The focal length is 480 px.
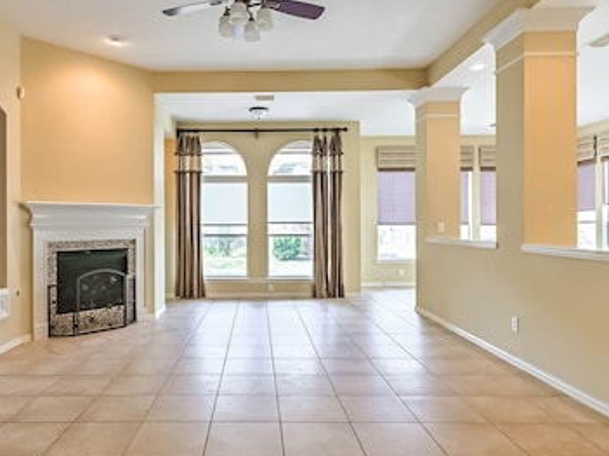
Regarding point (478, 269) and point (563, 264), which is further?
point (478, 269)

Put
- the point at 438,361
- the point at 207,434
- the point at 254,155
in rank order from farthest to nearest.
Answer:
the point at 254,155 > the point at 438,361 > the point at 207,434

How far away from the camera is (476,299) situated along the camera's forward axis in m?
4.92

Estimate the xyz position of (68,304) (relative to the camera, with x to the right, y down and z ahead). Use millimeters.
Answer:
(-2599, 836, 5013)

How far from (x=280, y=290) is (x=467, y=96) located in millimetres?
4023

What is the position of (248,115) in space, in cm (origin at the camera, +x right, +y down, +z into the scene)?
(-88, -173, 725)

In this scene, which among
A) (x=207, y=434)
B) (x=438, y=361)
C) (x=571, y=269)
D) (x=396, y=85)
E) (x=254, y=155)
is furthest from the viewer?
(x=254, y=155)

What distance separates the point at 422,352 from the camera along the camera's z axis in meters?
4.61

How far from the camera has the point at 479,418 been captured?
3140 mm

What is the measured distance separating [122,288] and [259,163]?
3.27 meters

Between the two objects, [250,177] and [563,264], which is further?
[250,177]

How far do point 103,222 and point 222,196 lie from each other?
9.42 feet

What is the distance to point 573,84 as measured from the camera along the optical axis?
4.00 m

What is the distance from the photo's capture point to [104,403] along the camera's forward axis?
10.3ft

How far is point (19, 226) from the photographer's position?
4556 mm

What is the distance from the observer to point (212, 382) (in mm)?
3636

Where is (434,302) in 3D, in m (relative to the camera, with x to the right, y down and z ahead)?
(1.51, 0.89, 6.04)

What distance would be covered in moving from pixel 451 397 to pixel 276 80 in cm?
413

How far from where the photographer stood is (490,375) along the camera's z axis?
4.00 meters

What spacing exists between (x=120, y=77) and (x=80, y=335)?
9.83 feet

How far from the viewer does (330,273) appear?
7863mm

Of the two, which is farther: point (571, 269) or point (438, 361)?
point (438, 361)

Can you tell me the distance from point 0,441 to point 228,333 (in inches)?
111
